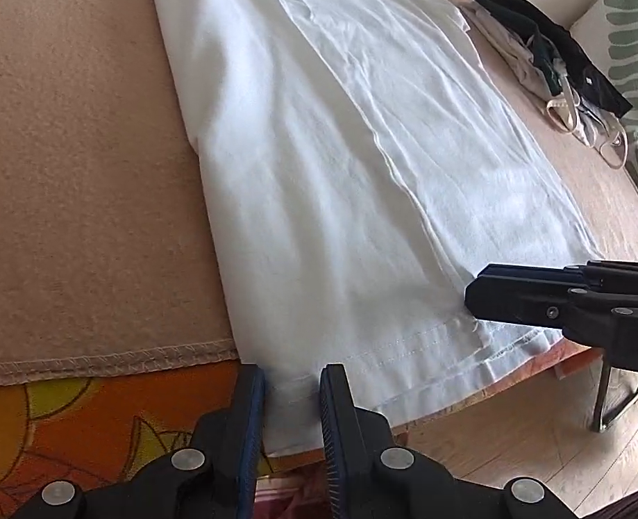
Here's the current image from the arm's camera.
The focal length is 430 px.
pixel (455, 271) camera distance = 19 cm.
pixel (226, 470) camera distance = 7 cm.
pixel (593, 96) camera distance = 50 cm.
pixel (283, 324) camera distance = 13 cm.
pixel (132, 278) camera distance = 12 cm.
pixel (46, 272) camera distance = 11 cm.
